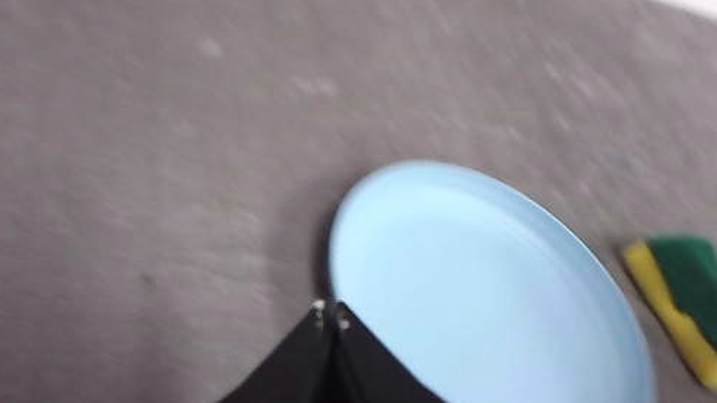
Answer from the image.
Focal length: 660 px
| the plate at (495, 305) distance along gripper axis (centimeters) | 23 |
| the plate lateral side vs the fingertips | right |
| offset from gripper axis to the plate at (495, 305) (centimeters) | 10 to the right / 13 down |
